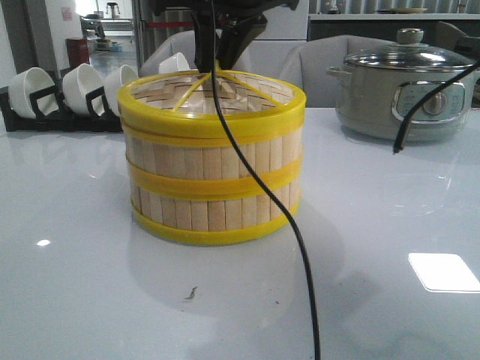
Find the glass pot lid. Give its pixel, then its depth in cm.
(411, 52), 69.7 cm
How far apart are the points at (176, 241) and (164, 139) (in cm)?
11.7
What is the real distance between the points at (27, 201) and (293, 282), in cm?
37.6
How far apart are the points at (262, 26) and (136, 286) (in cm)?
28.8
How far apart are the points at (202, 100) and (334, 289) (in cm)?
22.6
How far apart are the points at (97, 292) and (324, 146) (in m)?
0.489
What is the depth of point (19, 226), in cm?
44.1
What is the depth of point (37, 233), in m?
0.430
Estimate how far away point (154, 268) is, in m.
0.371
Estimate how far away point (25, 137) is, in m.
0.766
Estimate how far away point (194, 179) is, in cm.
37.1
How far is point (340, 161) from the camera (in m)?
0.626
